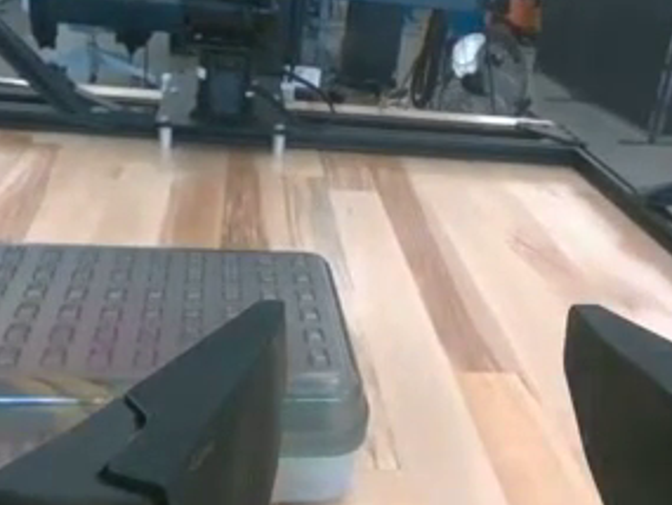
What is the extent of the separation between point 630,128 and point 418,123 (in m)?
3.71

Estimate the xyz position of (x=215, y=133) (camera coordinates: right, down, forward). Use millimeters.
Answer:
(-114, -114, 729)

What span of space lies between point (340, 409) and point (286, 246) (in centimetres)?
25.8

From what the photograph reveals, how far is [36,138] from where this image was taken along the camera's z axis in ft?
2.30

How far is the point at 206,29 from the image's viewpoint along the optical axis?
0.70 meters

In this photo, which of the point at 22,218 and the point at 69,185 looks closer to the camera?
the point at 22,218

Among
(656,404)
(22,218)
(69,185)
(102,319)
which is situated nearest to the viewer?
(656,404)

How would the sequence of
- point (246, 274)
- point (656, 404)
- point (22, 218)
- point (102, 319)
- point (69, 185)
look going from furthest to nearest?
point (69, 185)
point (22, 218)
point (246, 274)
point (102, 319)
point (656, 404)

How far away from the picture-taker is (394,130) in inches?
31.03

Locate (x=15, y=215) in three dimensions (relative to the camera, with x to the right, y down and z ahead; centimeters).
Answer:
(-22.9, -2.7, 55.0)

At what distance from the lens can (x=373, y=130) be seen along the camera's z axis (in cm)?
77.3

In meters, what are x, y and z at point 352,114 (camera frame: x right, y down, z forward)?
(0.018, -0.145, 0.799)

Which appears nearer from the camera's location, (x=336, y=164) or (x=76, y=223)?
(x=76, y=223)

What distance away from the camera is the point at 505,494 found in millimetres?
349

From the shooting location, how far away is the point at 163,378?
0.265 ft

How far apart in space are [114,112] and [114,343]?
45.9 cm

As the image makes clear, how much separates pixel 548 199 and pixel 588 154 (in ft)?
0.39

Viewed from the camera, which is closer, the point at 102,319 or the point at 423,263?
the point at 102,319

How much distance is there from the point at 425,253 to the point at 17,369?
1.085ft

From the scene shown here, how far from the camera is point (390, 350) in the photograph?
1.461ft

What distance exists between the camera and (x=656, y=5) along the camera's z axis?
3938 mm

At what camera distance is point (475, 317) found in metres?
0.49

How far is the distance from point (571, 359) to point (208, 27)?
25.69 inches
